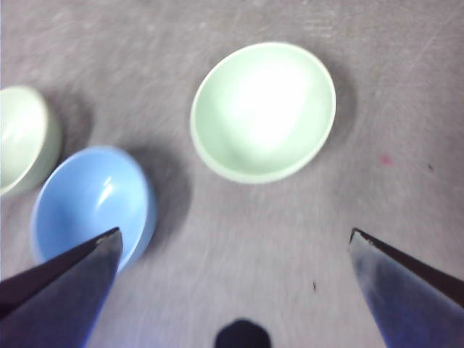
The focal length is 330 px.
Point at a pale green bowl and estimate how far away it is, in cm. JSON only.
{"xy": [263, 108], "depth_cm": 36.0}
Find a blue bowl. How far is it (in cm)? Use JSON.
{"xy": [98, 191], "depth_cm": 38.7}
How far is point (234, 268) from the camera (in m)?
0.328
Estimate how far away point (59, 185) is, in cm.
36.6
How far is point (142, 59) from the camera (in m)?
0.430
